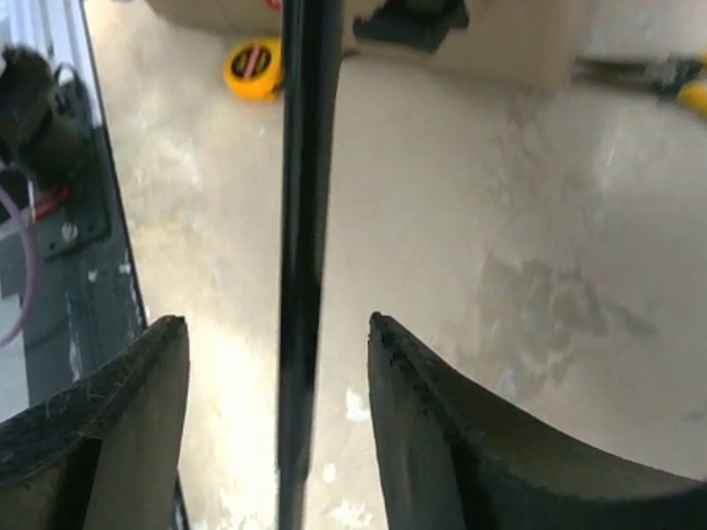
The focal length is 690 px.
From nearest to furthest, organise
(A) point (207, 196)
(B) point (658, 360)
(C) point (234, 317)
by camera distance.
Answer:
1. (B) point (658, 360)
2. (C) point (234, 317)
3. (A) point (207, 196)

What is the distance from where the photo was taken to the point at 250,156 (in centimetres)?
59.3

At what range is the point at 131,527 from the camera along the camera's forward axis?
8.6cm

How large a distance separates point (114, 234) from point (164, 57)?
200 mm

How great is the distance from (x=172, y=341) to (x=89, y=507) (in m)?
0.073

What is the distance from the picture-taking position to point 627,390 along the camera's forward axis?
1.467 feet

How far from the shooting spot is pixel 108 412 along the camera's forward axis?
3.77 inches

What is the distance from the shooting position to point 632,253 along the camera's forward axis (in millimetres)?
481

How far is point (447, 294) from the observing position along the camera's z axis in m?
0.500

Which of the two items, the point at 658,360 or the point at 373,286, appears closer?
the point at 658,360

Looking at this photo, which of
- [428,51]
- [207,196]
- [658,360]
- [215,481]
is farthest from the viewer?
[207,196]

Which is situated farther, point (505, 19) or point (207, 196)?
point (207, 196)

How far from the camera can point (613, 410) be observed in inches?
17.50

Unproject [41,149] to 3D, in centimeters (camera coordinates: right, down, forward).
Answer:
(-27.6, -10.3, 57.9)

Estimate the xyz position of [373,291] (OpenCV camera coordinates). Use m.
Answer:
(0.013, 0.019, 0.515)

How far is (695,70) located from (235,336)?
0.388m

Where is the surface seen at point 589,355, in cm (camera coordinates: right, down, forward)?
(15.0, 5.8, 46.1)

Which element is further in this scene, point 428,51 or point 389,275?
point 389,275

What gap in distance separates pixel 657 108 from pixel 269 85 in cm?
30.8

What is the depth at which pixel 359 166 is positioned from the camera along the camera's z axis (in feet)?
1.844

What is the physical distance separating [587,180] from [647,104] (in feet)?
0.246

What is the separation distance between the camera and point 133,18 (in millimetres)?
706

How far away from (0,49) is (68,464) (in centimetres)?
52.0
